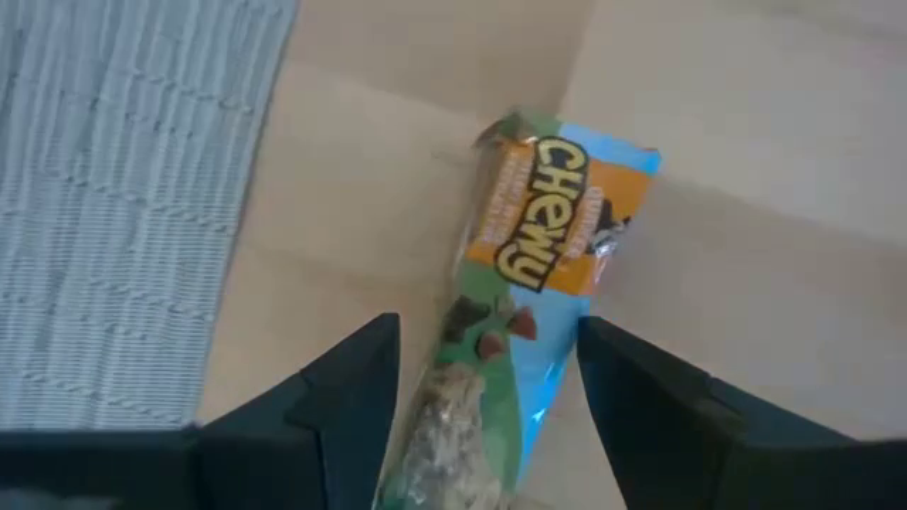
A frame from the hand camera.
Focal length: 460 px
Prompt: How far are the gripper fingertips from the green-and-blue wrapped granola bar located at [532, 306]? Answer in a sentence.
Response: Distance from the claw tips to the green-and-blue wrapped granola bar located at [532, 306] is estimated at 0.5 inches.

